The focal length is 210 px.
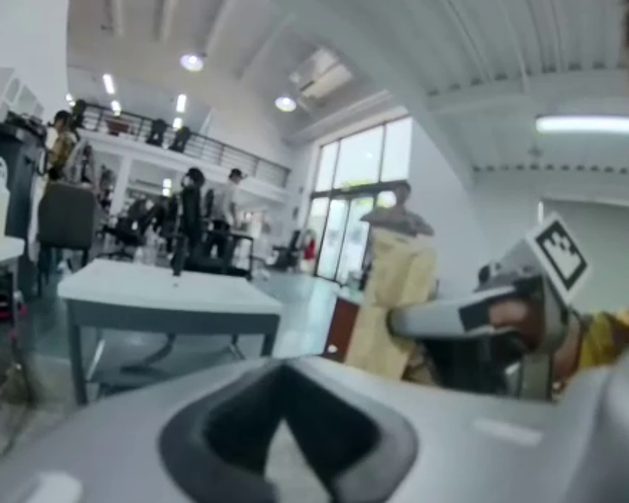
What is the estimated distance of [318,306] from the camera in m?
3.265

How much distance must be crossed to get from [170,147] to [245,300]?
649.2cm

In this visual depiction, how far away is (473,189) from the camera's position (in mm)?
3227

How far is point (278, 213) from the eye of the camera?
22.887 ft

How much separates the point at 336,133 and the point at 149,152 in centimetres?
528.5

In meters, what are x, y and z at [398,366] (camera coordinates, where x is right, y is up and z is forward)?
(0.075, -0.099, 0.172)

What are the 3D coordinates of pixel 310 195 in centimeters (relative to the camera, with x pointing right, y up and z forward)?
(-9.2, 181.3, 678.7)

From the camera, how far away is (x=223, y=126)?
5.643 meters

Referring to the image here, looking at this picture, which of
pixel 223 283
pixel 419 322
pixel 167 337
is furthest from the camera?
pixel 223 283

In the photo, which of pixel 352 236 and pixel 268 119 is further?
pixel 268 119

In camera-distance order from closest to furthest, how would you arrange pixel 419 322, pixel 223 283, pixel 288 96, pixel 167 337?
pixel 419 322 → pixel 167 337 → pixel 223 283 → pixel 288 96

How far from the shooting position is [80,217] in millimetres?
888

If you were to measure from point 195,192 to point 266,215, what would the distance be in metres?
5.538

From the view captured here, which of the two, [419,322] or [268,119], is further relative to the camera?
[268,119]

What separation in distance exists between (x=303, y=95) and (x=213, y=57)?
9.790ft

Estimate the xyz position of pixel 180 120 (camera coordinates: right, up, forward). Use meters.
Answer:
(-4.102, 4.236, 5.368)

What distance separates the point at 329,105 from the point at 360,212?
10.915 ft

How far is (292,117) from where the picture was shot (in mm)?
6742

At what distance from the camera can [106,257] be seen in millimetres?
2179

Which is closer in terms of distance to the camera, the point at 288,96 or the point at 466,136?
the point at 466,136

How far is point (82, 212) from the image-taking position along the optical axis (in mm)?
886

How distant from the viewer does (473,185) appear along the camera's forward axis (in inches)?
126.25

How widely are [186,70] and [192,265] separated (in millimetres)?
6822
